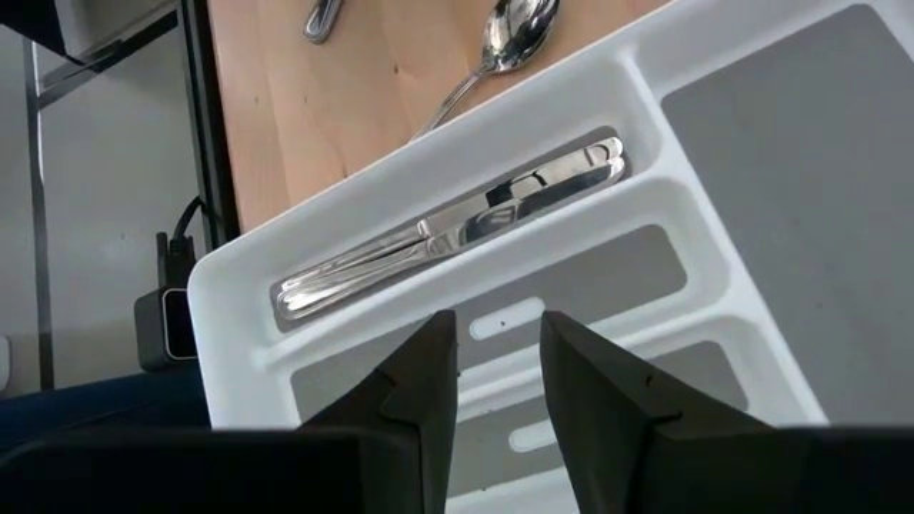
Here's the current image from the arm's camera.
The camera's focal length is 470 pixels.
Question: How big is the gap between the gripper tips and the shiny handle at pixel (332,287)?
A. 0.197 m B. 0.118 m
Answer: A. 0.197 m

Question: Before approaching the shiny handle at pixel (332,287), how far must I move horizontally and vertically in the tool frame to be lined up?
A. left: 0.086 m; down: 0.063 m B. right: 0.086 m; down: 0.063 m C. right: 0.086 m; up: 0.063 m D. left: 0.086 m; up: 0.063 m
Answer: A. left: 0.086 m; down: 0.063 m

